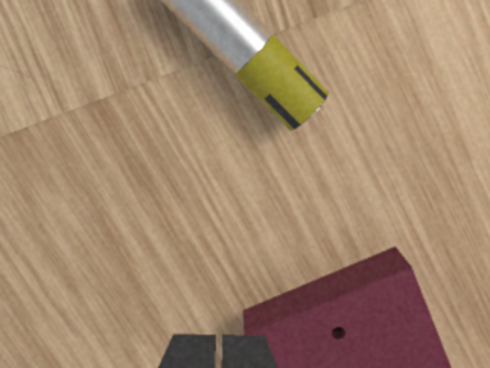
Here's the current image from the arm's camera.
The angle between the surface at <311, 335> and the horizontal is 0 deg.
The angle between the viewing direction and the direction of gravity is 13 deg.
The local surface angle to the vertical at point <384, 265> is 0 deg.
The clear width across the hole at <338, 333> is 0.2 in.
